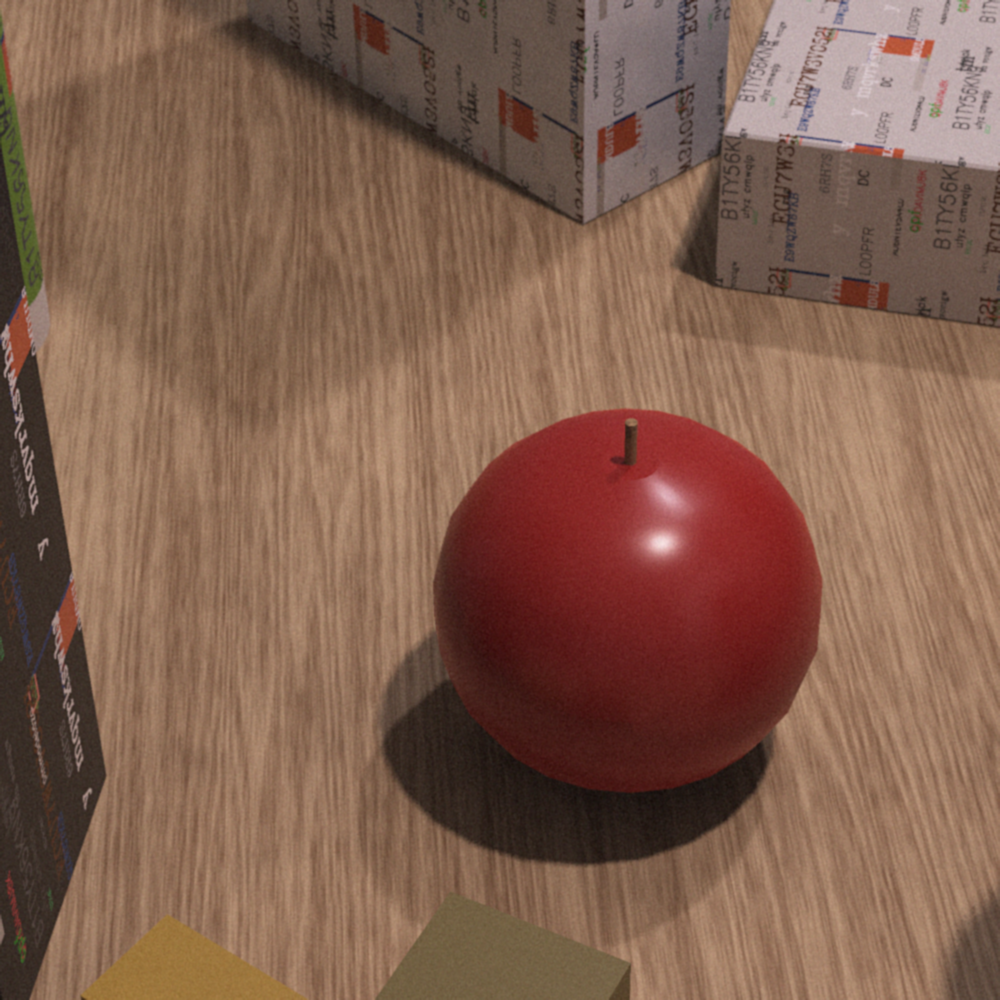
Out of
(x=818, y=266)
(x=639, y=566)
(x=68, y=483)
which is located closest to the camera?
(x=639, y=566)

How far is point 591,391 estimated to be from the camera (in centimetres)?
65.4

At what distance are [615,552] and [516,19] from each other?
0.240m

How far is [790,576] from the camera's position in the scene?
0.513 meters

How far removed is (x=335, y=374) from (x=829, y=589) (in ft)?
0.484

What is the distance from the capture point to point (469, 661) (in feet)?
1.695

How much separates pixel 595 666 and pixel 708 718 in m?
0.027

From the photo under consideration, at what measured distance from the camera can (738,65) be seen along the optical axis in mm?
777

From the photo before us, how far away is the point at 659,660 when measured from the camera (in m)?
0.499

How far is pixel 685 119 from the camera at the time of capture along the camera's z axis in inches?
28.33

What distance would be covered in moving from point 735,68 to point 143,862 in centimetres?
35.2

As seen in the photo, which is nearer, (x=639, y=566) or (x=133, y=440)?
(x=639, y=566)

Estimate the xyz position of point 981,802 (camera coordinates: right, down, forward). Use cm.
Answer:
(10.3, 6.5, 54.3)

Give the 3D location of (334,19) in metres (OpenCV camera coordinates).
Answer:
(-0.050, -0.145, 0.763)

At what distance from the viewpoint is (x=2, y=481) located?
46.3 cm

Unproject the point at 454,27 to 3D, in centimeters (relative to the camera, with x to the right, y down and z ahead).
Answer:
(-1.3, -13.4, 71.7)

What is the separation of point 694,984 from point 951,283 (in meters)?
0.236

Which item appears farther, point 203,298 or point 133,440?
point 203,298

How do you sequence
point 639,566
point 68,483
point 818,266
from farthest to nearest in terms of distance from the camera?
1. point 818,266
2. point 68,483
3. point 639,566

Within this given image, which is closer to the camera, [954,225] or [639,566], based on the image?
[639,566]

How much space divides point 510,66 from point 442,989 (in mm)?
323

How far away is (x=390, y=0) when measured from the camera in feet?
2.412

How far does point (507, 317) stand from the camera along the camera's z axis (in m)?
0.679
